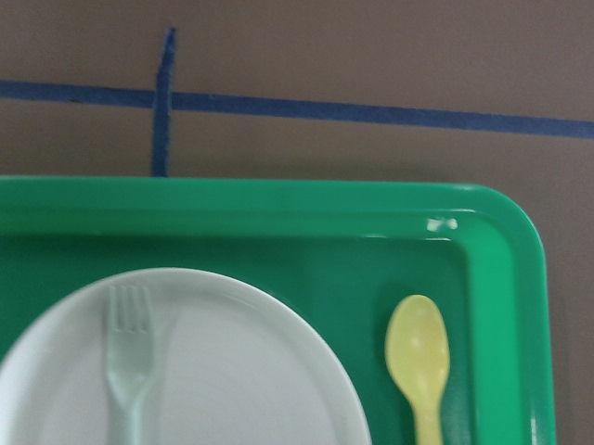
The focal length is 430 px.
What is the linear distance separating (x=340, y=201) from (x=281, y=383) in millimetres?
98

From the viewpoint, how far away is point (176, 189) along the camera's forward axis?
0.656 feet

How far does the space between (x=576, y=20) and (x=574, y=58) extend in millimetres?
23

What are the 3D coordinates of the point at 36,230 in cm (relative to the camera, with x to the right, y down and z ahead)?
(-13.5, 0.3, 22.3)

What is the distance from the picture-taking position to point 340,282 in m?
0.231

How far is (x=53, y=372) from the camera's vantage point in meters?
0.212

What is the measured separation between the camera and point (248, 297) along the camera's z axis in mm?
218

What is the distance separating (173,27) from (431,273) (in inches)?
7.68

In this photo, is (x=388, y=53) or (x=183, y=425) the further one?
(x=388, y=53)

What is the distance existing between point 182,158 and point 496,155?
0.174 metres

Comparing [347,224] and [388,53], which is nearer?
[347,224]

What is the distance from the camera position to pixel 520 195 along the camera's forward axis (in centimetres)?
24.1

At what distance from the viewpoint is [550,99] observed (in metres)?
0.246

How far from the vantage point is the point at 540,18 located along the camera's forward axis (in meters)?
0.247

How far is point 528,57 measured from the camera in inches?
9.67

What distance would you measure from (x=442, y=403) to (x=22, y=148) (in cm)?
26.1

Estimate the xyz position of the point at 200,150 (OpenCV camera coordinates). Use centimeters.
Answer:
(-5.2, -4.1, 23.5)

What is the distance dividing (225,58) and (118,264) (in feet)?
0.412

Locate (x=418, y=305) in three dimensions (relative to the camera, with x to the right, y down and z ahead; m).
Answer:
(0.064, 0.043, 0.229)

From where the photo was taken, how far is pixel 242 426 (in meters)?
0.218
